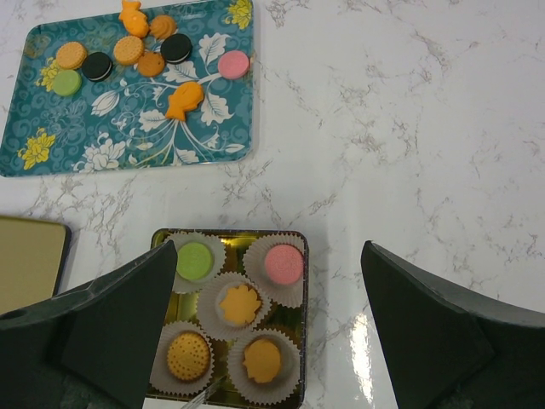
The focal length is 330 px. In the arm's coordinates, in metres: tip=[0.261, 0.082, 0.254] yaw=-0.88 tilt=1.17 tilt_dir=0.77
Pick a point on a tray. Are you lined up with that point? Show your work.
Tray: at (111, 127)
Spot straight below the gripper: (303, 282)
Offset right in the image: about -0.270 m
Offset up in the image: about 0.222 m
Image right, in the arm's axes = (cos(yaw), sin(yaw)) = (cos(-0.88), sin(-0.88)) = (0.637, -0.771)
Image up, in the arm's axes = (-sin(yaw), cos(yaw)) = (0.771, 0.637)
Move = offset right * image right + offset up * image up = -0.270 * (0.637, -0.771) + 0.222 * (0.771, 0.637) = (-0.001, 0.350) m
New position = tip + move = (0.261, 0.082) + (-0.001, 0.350) = (0.260, 0.432) m
Distance to move = sqrt((-0.001)^2 + 0.350^2) = 0.350 m
Lined up (within 0.02 m)? 0.350 >= 0.02, so no
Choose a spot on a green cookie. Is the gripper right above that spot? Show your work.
Green cookie: at (196, 259)
Spot straight below the gripper: (303, 282)
Offset right in the image: about -0.127 m
Offset up in the image: about 0.030 m
Image right, in the arm's axes = (cos(yaw), sin(yaw)) = (cos(-0.88), sin(-0.88)) = (0.637, -0.771)
Image up, in the arm's axes = (-sin(yaw), cos(yaw)) = (0.771, 0.637)
Move = offset right * image right + offset up * image up = -0.127 * (0.637, -0.771) + 0.030 * (0.771, 0.637) = (-0.058, 0.117) m
New position = tip + move = (0.261, 0.082) + (-0.058, 0.117) = (0.203, 0.199) m
Distance to move = sqrt((-0.058)^2 + 0.117^2) = 0.131 m
Lined up (within 0.02 m)? 0.131 >= 0.02, so no
